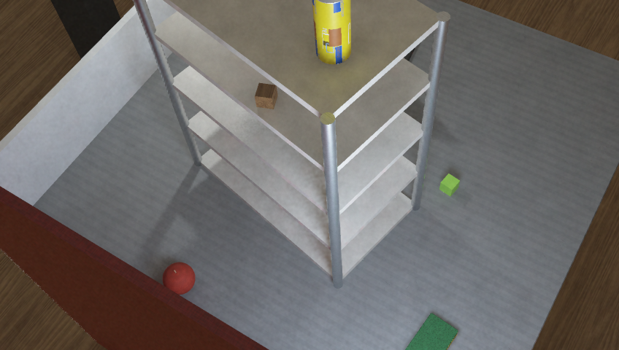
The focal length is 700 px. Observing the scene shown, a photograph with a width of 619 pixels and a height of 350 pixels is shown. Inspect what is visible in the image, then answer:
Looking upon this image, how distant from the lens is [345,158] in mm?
1128

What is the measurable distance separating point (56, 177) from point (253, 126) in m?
0.62

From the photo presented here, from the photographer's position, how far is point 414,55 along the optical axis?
1.83m

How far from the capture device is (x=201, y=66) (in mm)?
1248

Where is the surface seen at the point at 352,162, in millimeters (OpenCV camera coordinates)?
(81, -23, 1300)

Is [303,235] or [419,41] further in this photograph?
[303,235]

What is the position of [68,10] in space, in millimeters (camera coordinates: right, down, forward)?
(-886, -604, 2552)

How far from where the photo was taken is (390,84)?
1.20 meters

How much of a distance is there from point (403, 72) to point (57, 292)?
3.416 feet

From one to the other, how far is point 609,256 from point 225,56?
1627 mm

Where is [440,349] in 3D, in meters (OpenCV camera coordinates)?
(0.263, 0.351, 1.397)

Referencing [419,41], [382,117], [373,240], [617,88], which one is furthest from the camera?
[617,88]

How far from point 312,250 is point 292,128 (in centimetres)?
45.0

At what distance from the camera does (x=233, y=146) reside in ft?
4.98

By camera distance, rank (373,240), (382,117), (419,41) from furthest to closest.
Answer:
(373,240) → (382,117) → (419,41)

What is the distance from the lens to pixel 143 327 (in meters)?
1.33

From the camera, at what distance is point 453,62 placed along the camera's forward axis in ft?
5.95

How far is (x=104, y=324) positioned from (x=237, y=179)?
48.0 cm

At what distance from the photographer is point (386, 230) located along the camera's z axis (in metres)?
1.56

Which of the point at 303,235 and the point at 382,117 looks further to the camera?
the point at 303,235

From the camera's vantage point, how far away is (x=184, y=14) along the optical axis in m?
1.12

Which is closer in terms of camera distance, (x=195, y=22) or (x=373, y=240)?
(x=195, y=22)

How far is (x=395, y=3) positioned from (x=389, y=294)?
2.173 feet
